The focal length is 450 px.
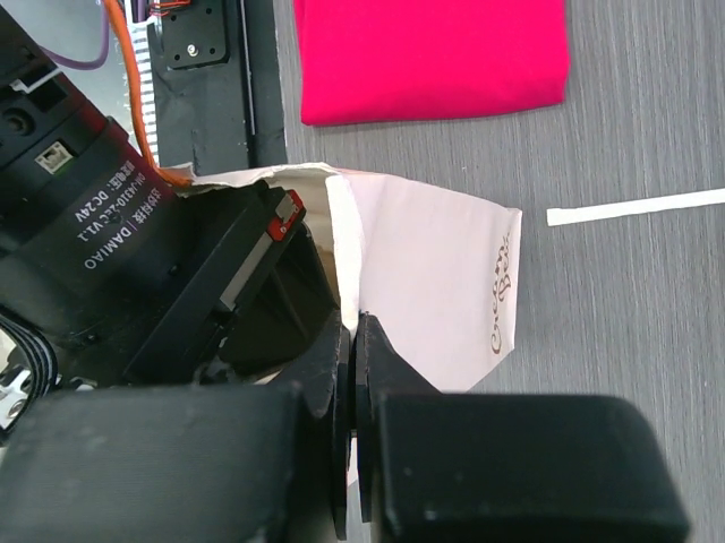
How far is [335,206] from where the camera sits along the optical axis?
0.132 m

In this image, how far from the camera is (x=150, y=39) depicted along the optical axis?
1.541ft

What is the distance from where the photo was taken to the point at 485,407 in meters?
0.034

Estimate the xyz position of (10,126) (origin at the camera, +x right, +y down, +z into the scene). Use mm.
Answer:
(-80, -33, 99)

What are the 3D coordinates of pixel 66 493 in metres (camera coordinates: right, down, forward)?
(-0.021, 0.015, 0.030)

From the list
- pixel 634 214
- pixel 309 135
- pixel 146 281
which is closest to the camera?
pixel 146 281

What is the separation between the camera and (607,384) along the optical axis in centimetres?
40.8

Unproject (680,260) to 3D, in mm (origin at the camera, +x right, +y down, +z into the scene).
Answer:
(280, -9, 389)

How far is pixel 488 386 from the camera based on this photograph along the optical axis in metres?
0.429

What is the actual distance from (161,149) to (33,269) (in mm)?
411

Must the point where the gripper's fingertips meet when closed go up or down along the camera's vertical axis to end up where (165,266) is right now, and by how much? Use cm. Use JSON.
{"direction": "up", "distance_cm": 1.9}

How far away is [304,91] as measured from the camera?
417mm

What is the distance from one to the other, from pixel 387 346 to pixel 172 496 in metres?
0.082

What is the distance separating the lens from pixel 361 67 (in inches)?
15.86

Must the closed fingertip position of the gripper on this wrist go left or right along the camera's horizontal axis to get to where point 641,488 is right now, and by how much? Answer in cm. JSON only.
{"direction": "right", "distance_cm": 2.2}

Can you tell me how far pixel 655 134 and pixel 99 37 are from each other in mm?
575

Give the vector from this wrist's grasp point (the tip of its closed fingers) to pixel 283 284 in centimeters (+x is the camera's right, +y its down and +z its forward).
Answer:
(-2.8, -1.3, 2.1)

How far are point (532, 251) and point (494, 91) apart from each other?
14.9 centimetres

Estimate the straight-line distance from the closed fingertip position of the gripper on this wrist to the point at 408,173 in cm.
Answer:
30.6

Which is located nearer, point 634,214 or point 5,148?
point 5,148

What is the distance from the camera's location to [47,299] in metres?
0.115

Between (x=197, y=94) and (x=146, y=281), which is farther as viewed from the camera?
(x=197, y=94)

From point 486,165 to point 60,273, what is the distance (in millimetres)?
373

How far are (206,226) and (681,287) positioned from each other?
417 mm

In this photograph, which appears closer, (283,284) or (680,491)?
(283,284)

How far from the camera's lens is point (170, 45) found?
0.462m

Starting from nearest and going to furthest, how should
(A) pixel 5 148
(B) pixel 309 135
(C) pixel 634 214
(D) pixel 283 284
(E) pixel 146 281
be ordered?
1. (A) pixel 5 148
2. (E) pixel 146 281
3. (D) pixel 283 284
4. (C) pixel 634 214
5. (B) pixel 309 135
